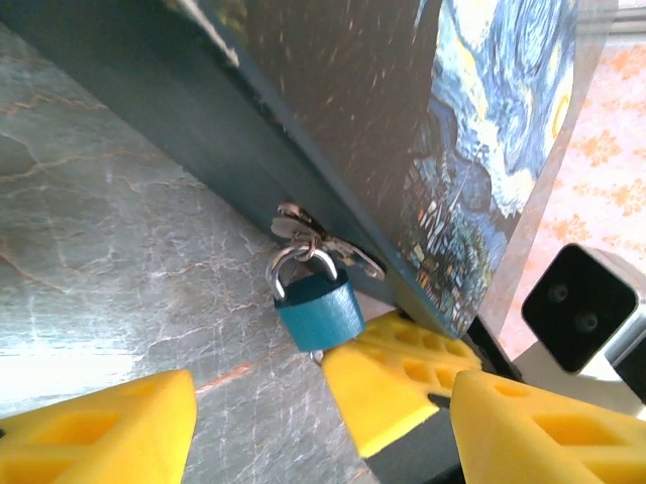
### Along the gripper's forward direction, how far do the fingertips have left to the small teal padlock at 318,311 (millimeters)?
30

### How far above or below the gripper's pointing line does the painted box at 474,131 sit in the in-hand camera (millimeters)?
52 up

### How far away from the viewer does the painted box at 474,131 sit (millimeters)?
110

### Is the painted box at 474,131 found on the right side of the jaws from the camera's view? True or false?
True.

